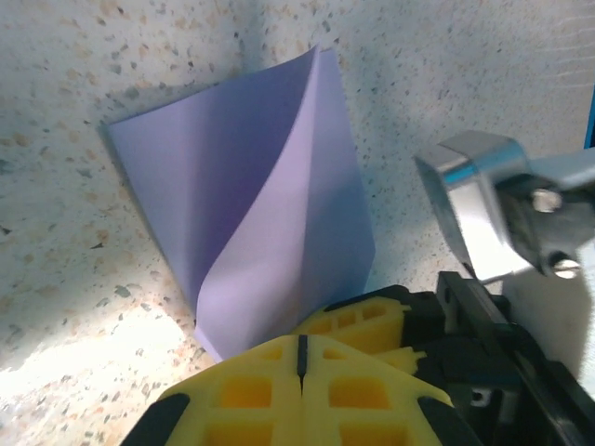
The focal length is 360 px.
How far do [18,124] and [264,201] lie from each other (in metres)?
0.08

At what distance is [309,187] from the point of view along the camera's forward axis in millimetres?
151

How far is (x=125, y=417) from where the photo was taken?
11.6 cm

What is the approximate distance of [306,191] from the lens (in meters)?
0.15

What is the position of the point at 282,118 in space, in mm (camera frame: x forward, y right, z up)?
(136, -6, 39)

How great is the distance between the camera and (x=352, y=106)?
16.3 cm

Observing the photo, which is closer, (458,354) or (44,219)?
(44,219)

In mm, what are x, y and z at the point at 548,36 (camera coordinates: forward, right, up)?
(316, 222, 164)

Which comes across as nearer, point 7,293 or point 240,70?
point 7,293

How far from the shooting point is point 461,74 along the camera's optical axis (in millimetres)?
225

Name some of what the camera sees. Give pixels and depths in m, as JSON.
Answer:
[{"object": "paper", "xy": [271, 204], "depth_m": 0.139}]

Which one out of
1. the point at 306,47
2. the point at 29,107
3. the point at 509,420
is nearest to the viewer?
the point at 29,107

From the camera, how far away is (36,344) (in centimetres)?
9.6

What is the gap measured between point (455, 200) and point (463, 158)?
0.042ft

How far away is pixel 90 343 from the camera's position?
0.10 meters

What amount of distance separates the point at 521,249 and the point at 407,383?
0.06m

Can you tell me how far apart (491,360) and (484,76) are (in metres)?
0.21

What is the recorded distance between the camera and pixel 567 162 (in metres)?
0.10
